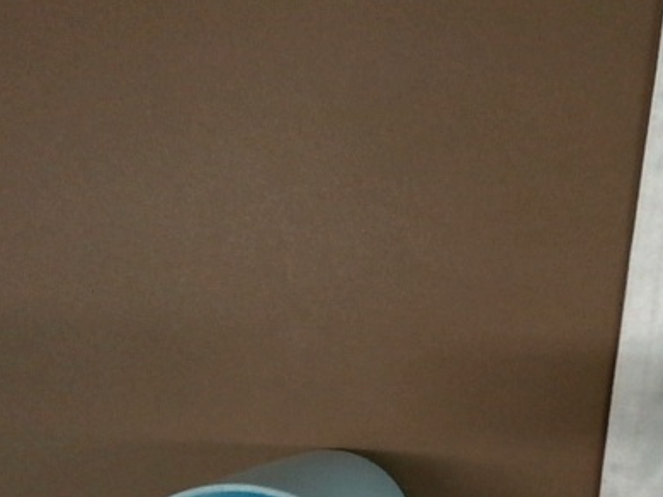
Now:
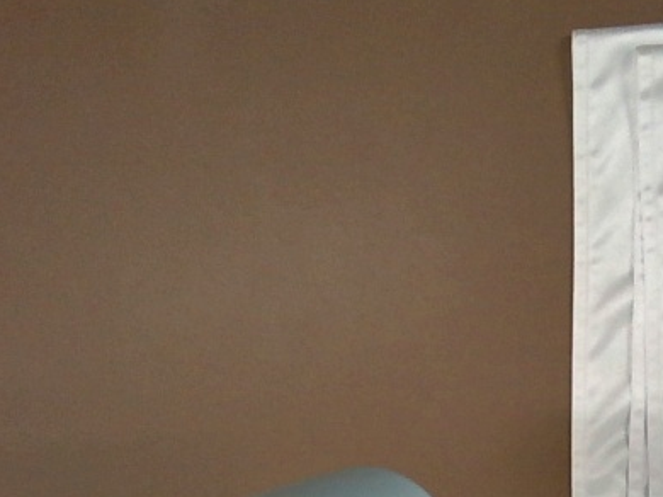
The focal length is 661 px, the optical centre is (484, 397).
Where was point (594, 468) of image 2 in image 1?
out of view
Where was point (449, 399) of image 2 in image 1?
[339, 313]
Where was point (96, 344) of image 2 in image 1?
out of view
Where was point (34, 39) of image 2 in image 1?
out of view
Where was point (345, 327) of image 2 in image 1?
[114, 119]
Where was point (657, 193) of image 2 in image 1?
out of view
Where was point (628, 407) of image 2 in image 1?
out of view
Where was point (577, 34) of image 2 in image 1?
out of view
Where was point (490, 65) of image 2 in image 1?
out of view
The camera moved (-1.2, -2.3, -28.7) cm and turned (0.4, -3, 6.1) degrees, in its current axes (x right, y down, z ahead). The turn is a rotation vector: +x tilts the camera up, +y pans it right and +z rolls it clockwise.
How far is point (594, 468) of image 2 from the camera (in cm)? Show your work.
Match in image 1: out of view, so can't triangulate
Estimated depth: about 51.0 cm
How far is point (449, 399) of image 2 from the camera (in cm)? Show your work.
Match in image 1: (339, 313)
Lens distortion: small
Without the rotation = (339, 313) rotated by (-0.4, 3, -6.1) degrees = (367, 332)
Disparity in x = 367 - 449 = -82 px
Pixels from centre = 367 - 484 = -117 px
Depth = (focal length * move right - pixels from centre * move ahead) / disparity = (661 * (-1.2) - (-117) * (-28.7)) / (-82) = (-793.2 - 3357.9) / (-82) = -4151.1 / (-82) = 50.6 cm
